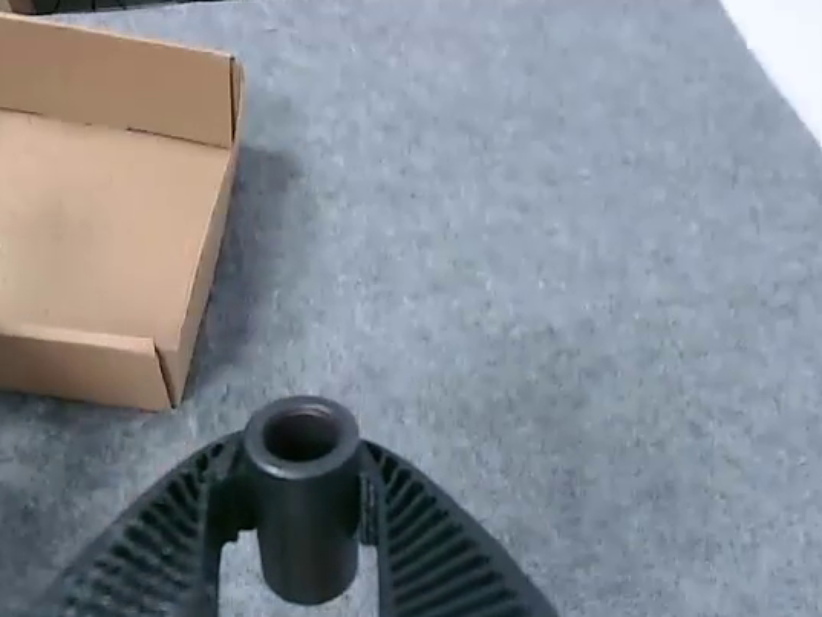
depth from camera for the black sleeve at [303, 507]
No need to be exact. The depth is 12 centimetres.
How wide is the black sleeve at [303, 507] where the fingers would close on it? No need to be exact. It measures about 2 centimetres.
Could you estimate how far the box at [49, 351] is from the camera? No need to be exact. Somewhere near 30 centimetres.
